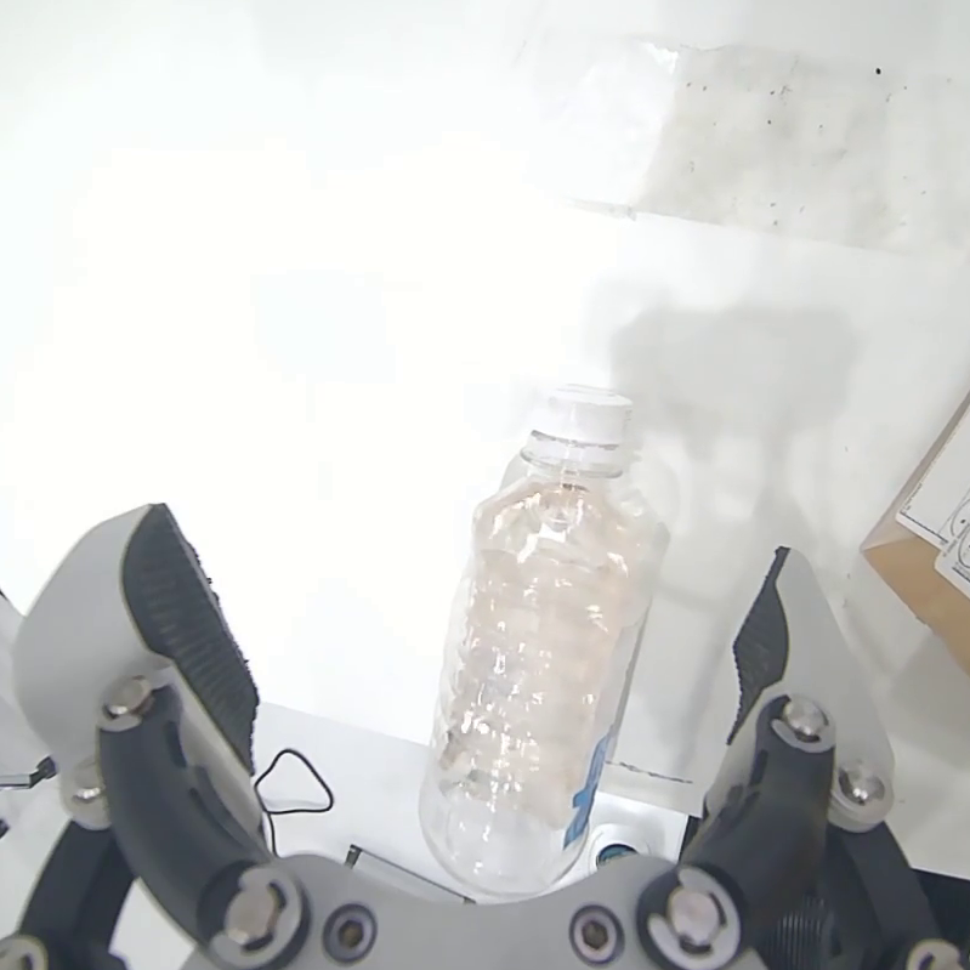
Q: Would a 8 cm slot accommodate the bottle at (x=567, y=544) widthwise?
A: Yes.
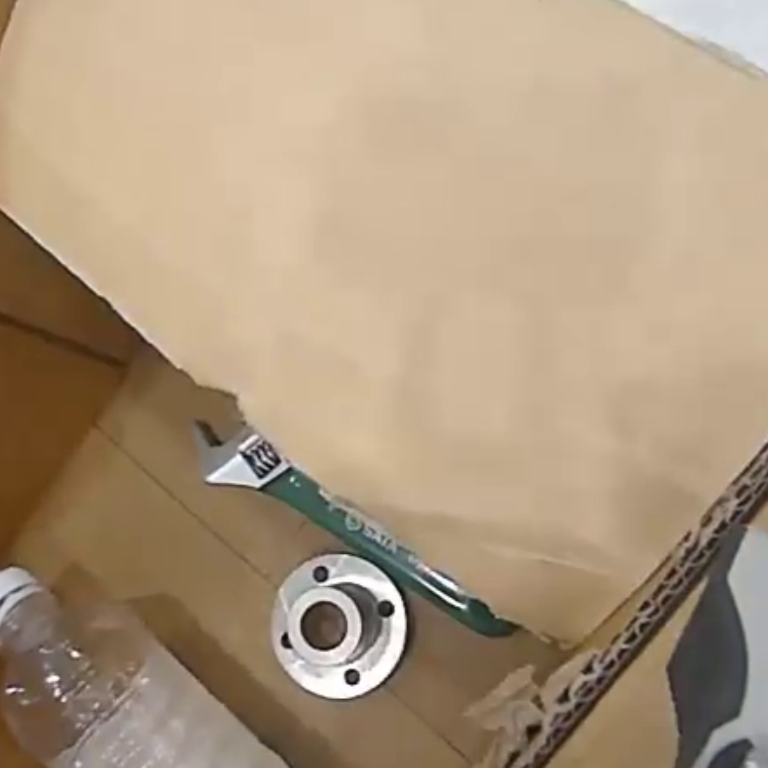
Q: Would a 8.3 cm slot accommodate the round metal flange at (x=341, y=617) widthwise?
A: Yes.
